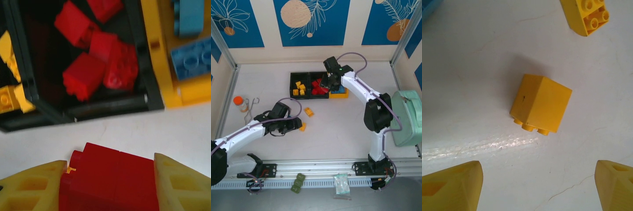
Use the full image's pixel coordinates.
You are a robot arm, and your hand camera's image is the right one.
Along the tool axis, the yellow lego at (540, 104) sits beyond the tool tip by 5 cm.
